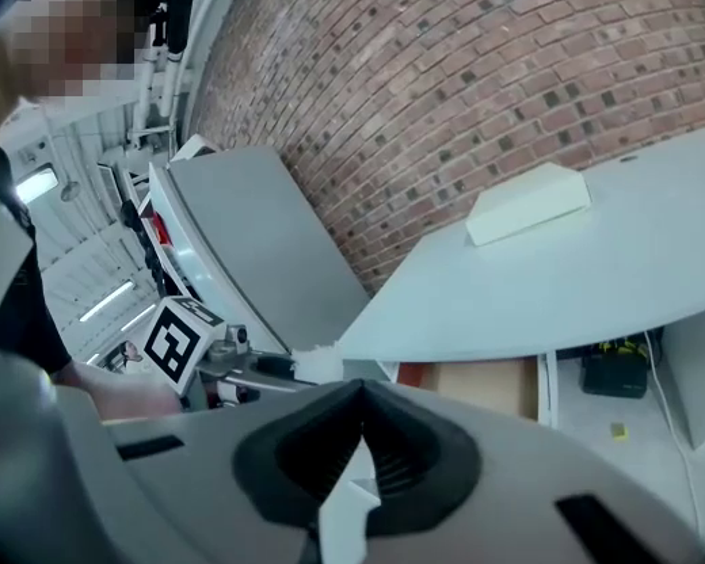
[request] Estimate the camera's range to pixel x=217, y=199. Round it. Spell it out.
[reply] sixty-four centimetres
[request] Which is closer to where the photo was taken from, pixel x=517, y=401 or pixel x=359, y=290?
[reply] pixel x=517, y=401
[request] Calculate the distance from pixel x=517, y=401 to pixel x=221, y=293. Round it. Spell it out.
[reply] eighty-four centimetres
[request] Estimate the distance between the camera and pixel x=345, y=229. Round it. Spell it out.
[reply] ninety-nine centimetres
[request] Pixel x=224, y=136 — depth? Round it. Spell it out.
[reply] one hundred ten centimetres
